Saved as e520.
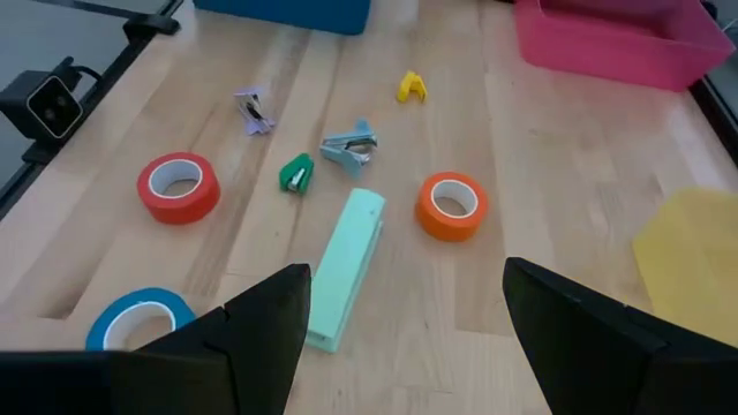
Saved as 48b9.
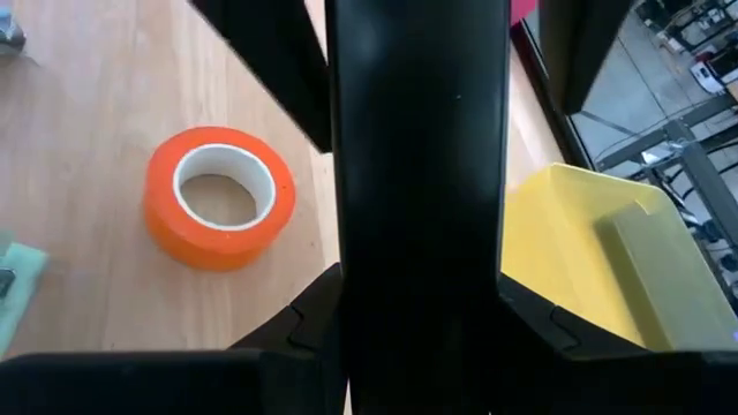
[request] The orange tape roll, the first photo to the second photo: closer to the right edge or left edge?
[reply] left edge
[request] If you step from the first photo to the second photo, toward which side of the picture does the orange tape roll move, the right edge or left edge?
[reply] left edge
